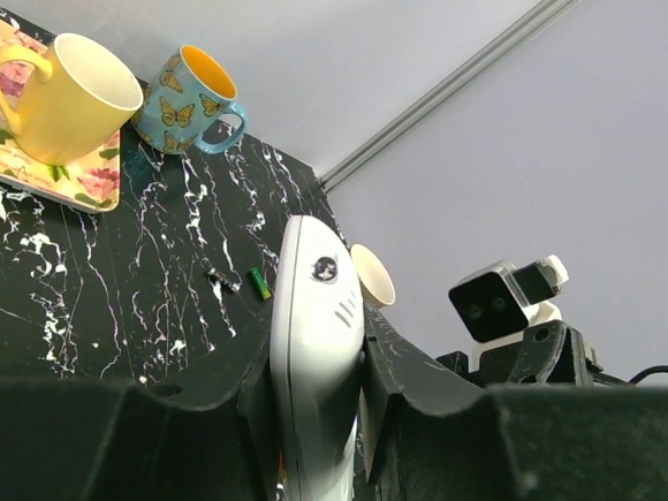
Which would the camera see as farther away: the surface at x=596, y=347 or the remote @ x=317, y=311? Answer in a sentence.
My answer is the surface at x=596, y=347.
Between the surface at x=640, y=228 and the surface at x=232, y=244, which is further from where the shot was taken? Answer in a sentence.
The surface at x=640, y=228 lies farther out.
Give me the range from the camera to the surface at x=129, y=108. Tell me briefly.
Depth: 394 mm.
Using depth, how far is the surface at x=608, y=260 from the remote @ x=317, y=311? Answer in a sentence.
That's roughly 755 mm.
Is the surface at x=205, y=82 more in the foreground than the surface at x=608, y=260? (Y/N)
Y
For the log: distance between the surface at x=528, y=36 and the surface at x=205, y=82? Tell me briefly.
Estimated: 617 mm.
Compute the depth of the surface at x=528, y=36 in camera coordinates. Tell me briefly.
Looks like 836 mm.
